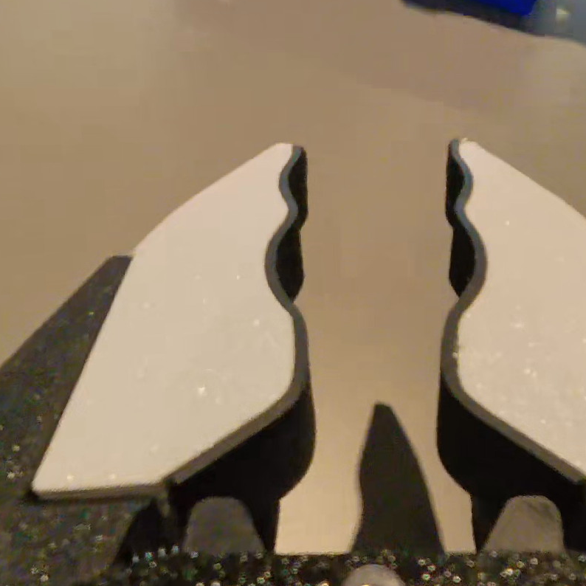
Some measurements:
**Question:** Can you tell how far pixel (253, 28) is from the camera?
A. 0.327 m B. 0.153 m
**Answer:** A

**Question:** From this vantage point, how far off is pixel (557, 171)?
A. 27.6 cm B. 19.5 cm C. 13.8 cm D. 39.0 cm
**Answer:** A

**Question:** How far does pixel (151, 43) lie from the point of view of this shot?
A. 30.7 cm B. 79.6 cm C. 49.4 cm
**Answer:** A

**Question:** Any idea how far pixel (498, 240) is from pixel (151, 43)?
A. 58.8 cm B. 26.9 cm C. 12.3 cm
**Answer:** B

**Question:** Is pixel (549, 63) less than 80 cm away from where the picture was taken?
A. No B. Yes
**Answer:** B

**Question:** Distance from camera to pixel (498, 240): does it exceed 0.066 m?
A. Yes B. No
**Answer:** A

